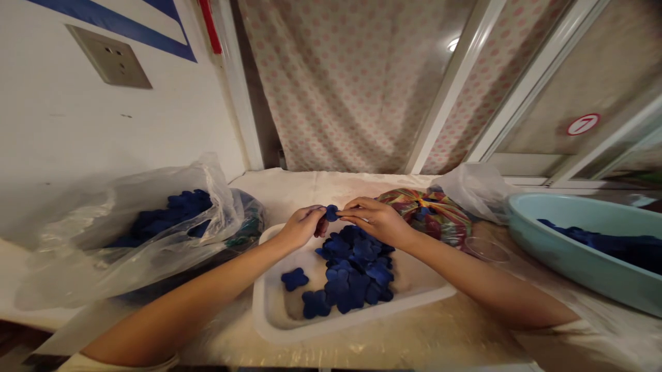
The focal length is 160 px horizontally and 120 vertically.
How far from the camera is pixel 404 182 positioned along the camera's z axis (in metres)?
0.72

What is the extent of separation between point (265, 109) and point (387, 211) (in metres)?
0.79

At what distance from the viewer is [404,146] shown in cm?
84.0

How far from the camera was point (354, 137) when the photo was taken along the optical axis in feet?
2.77

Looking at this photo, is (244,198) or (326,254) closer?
(326,254)

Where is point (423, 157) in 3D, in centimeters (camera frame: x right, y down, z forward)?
(46.4, -17.7, 75.8)

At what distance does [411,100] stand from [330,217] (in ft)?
2.55

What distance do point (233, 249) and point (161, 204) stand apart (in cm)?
25.2

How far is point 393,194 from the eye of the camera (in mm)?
439

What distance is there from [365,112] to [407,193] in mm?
556

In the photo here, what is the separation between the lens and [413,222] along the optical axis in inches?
14.43

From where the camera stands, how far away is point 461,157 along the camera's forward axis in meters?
0.90

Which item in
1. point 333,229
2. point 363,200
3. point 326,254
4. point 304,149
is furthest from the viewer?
point 304,149

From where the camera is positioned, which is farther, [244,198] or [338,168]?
[338,168]

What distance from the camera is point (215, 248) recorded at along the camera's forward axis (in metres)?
0.26

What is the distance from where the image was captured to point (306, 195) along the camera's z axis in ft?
1.87

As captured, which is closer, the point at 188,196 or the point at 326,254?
the point at 326,254

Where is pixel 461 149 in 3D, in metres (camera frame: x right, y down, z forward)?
(0.737, -0.266, 0.872)

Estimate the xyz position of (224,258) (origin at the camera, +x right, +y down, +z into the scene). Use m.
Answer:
(-0.164, 0.157, 0.265)

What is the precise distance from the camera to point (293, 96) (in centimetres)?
67.8

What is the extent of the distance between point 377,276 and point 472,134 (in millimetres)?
1030

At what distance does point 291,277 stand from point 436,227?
1.026 ft

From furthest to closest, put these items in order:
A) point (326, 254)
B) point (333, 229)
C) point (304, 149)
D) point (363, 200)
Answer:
point (304, 149)
point (333, 229)
point (326, 254)
point (363, 200)
